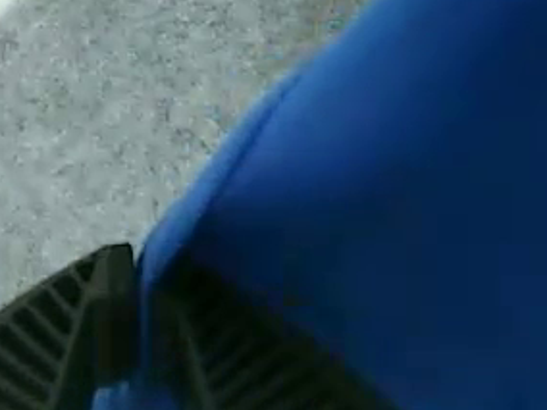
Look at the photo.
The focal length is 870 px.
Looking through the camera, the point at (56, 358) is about 105 millimetres away.
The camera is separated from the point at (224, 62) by 242 millimetres.
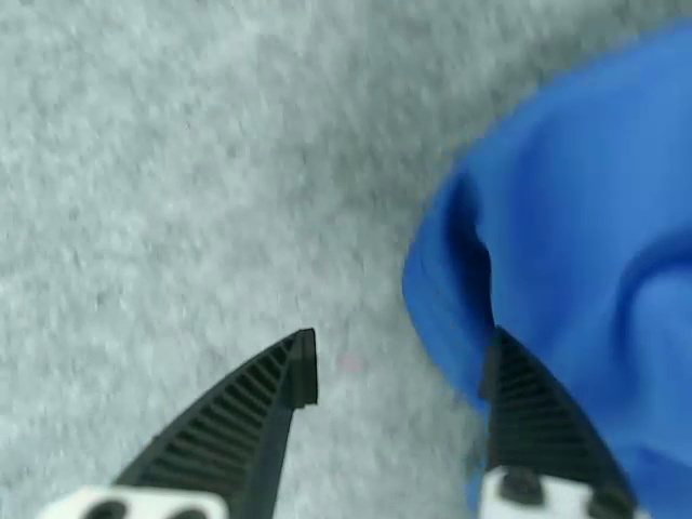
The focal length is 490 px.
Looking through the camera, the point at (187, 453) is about 87 millimetres away.
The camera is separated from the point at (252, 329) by 195 millimetres.
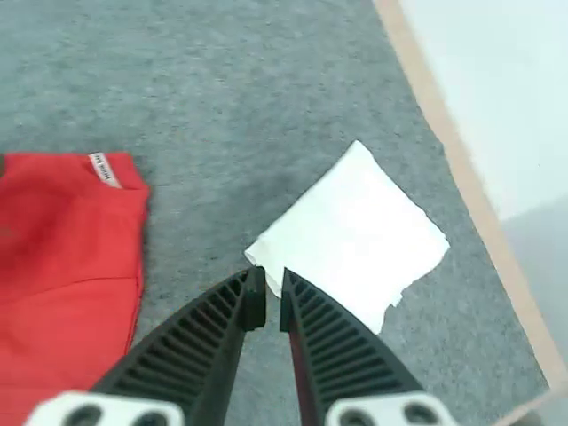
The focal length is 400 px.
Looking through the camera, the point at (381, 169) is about 436 millimetres away.
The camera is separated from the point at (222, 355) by 95 millimetres.
